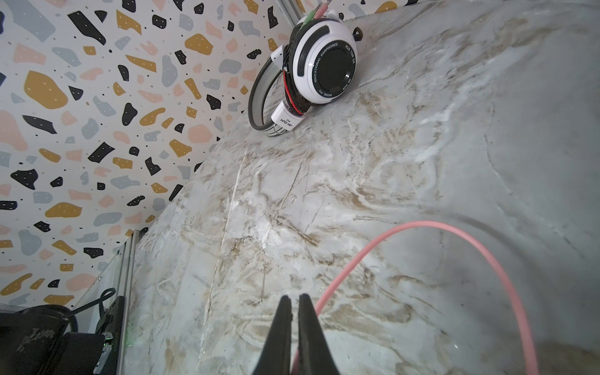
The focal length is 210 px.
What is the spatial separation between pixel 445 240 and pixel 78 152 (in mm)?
705

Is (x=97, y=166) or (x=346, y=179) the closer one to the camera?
(x=346, y=179)

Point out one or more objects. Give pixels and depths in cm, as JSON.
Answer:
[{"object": "table", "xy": [405, 146], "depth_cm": 22.2}]

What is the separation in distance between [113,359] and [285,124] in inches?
17.52

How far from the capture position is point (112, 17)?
0.441 metres

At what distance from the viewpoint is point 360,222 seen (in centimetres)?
21.0

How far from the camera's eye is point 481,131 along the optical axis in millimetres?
185

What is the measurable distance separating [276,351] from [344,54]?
30.6 cm

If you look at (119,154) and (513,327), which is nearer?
(513,327)

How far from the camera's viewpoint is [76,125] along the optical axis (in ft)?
1.543

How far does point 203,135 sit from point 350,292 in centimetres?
57.0

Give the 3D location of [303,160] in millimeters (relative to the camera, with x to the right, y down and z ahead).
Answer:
(12, -34, 310)

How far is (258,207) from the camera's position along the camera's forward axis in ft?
1.042

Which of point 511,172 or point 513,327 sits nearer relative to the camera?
point 513,327

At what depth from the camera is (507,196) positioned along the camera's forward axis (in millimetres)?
153

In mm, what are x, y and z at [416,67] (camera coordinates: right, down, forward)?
(156, -141, 270)

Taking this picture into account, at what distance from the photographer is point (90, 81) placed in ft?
1.500

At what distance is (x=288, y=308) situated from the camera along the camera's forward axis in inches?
3.29
